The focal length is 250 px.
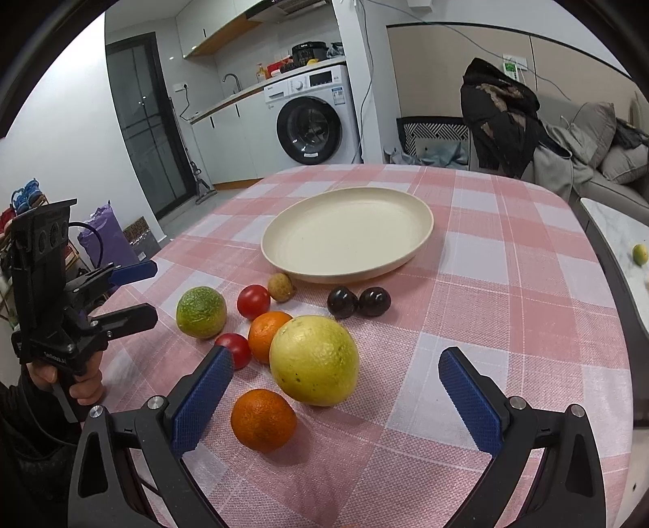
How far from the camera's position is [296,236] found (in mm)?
322

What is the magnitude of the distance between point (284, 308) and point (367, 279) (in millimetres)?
84

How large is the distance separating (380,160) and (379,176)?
113.2 cm

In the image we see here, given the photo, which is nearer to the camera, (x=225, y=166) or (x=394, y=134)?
(x=394, y=134)

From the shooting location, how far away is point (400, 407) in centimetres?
14.3

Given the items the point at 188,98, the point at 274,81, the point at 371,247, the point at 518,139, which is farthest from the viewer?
the point at 188,98

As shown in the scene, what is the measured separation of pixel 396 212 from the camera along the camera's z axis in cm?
31.7

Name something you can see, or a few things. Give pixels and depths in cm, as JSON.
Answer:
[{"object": "big yellow fruit", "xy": [314, 360], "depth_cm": 12.8}, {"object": "green citrus", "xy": [201, 312], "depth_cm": 19.2}, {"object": "plums", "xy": [376, 302], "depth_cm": 19.5}, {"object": "plate", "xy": [348, 240], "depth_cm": 29.5}]

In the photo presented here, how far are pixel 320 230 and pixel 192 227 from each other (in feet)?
1.022

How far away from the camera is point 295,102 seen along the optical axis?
129.9 cm

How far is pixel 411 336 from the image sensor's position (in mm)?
182

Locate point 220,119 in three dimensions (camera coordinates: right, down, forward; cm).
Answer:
(-105.4, -146.5, 172.9)

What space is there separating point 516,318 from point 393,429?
0.137m

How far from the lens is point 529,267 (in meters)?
0.207

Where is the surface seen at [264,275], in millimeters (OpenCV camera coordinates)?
(-81, -6, 276)

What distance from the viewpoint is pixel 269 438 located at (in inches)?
4.56

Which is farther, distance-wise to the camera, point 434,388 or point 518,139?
point 518,139

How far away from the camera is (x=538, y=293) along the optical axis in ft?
0.591
